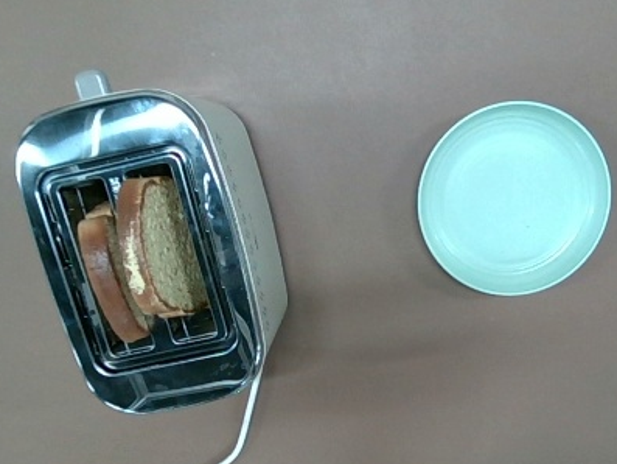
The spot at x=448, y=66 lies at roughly 0.61 m from the camera.
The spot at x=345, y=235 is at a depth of 0.65 m.
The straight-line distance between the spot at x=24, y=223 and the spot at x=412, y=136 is 0.42 m.
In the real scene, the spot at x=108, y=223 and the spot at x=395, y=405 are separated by 0.38 m, point to point.
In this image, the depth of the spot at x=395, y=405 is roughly 0.67 m.
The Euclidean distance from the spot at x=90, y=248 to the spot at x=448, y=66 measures 0.38 m.
